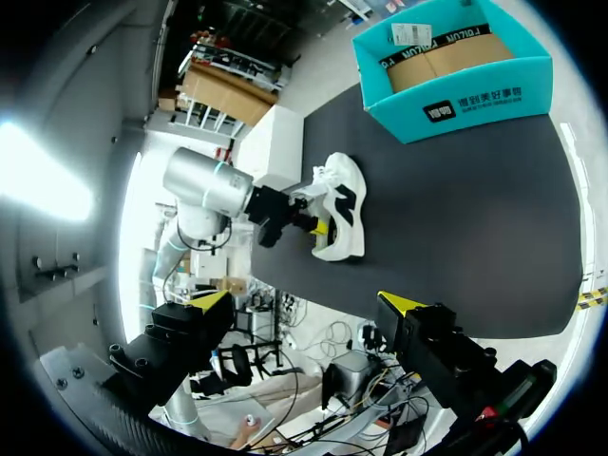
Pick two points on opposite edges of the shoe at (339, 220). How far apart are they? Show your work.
Actual size ≈ 23.5 cm
Endpoints: (324, 166), (349, 256)
Apparent size = √((349 - 324)² + (256 - 166)²) = 93 px
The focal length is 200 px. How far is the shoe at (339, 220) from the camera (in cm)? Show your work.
Distance from the camera = focal length × actual size / apparent size = 200 × 23.5 / 93 = 50.5 cm
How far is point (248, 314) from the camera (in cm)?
192.3
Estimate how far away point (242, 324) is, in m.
1.908
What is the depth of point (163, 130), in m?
3.901
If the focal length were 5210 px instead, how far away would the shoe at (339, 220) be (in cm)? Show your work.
Distance from the camera = focal length × actual size / apparent size = 5210 × 23.5 / 93 = 1316.5 cm
